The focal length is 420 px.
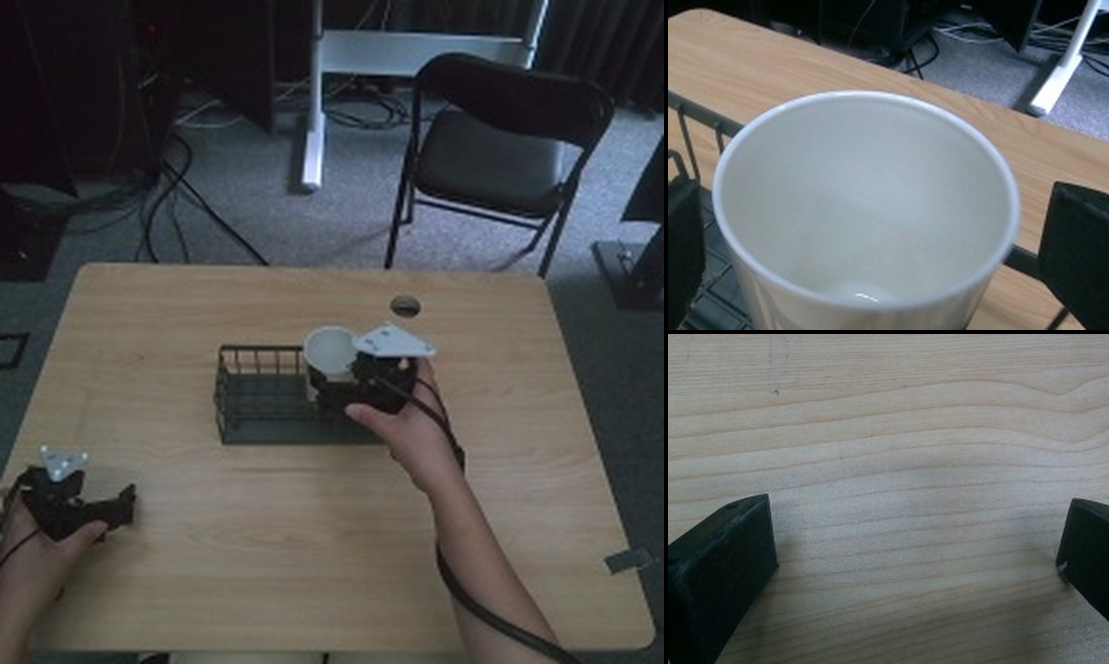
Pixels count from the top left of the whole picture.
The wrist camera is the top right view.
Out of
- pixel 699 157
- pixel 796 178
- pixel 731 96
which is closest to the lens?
pixel 796 178

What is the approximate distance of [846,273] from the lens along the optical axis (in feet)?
0.55

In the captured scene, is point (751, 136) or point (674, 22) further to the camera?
point (674, 22)

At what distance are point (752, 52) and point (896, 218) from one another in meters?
0.37

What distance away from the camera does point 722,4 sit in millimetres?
1282

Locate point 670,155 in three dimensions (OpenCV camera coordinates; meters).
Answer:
(-0.127, -0.006, 0.228)

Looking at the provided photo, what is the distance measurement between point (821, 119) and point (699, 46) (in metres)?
0.39

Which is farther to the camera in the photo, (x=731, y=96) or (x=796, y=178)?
(x=731, y=96)

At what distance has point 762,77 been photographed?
413 millimetres

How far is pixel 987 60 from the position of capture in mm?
1779

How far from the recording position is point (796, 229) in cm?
14.4

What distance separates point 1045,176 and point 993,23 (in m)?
1.63

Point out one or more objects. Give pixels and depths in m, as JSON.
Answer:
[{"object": "cup", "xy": [865, 207], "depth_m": 0.152}]

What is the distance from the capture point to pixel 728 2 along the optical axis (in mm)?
1302

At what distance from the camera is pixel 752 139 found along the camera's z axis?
0.11 metres

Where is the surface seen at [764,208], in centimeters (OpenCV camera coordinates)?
(-3.9, 1.4, 12.6)

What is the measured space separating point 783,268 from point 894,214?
0.04 metres

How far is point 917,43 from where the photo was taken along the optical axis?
72.39 inches
